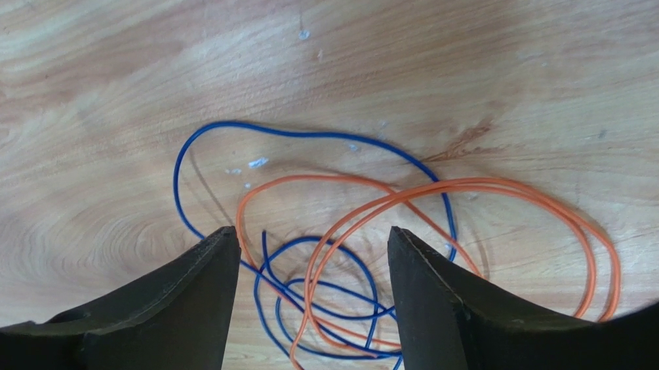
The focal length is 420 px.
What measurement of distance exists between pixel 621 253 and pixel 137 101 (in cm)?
18.1

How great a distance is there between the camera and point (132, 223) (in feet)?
0.67

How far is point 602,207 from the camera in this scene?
137 mm

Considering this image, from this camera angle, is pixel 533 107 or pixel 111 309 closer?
pixel 111 309

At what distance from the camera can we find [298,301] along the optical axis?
0.687 ft

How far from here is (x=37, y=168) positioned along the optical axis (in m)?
0.20

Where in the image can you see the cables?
(333, 312)

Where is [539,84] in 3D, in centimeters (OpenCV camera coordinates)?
(5.8, -2.8, 11.8)

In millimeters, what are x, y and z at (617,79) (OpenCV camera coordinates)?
(75, -28, 113)

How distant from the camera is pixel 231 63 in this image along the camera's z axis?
0.451 ft

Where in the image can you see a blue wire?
(178, 167)

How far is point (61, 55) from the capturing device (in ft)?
0.50

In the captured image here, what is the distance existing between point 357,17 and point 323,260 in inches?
4.03

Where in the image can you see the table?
(48,75)

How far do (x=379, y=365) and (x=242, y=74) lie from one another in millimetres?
169

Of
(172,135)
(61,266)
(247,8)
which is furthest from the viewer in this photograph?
(61,266)

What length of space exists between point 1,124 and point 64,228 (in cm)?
6.4

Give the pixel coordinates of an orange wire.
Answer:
(490, 186)

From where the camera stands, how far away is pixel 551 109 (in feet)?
0.40

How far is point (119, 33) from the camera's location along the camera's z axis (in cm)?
14.1

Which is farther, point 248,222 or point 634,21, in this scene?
point 248,222
